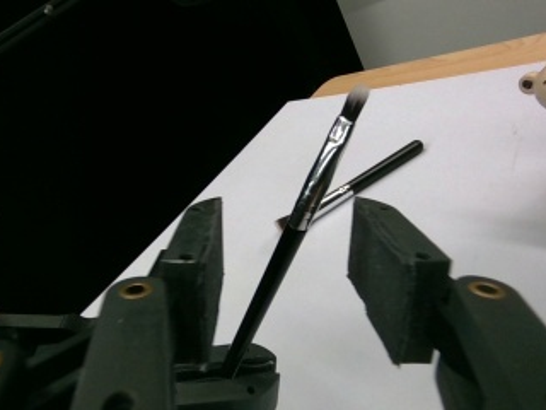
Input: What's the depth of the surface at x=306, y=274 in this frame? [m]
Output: About 0.299 m.
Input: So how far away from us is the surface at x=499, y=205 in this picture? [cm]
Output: Roughly 25.2 cm.
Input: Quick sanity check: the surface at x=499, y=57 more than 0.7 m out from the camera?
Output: No.
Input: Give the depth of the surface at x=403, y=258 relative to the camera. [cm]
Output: It's roughly 7.3 cm from the lens.
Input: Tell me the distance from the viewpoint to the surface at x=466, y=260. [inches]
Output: Estimated at 9.3 in.
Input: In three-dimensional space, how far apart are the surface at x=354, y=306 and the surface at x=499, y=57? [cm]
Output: About 34.3 cm, straight-line.
